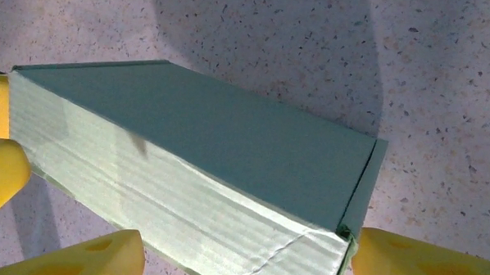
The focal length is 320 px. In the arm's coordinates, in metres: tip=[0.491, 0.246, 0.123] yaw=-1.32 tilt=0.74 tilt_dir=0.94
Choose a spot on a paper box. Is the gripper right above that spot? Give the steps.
Paper box: pixel (248, 189)
Where the gripper would land: (246, 245)
Gap right in the picture: about 0.003 m
Gap up in the picture: about 0.017 m
Picture right, in the arm's axes = (cos(yaw), sin(yaw)) = (cos(-1.32), sin(-1.32)) = (0.248, -0.969)
Picture up, in the arm's axes = (-sin(yaw), cos(yaw)) = (0.969, 0.248)
Move = gap right * picture right + gap up * picture up = 0.003 * (0.248, -0.969) + 0.017 * (0.969, 0.248) = (0.017, 0.001) m
Goal = tip + move = (0.491, 0.246) + (0.017, 0.001) = (0.508, 0.247) m
Length of the move = sqrt(0.017^2 + 0.001^2) = 0.017 m
Lined up (within 0.02 m)? 0.017 < 0.02, so yes
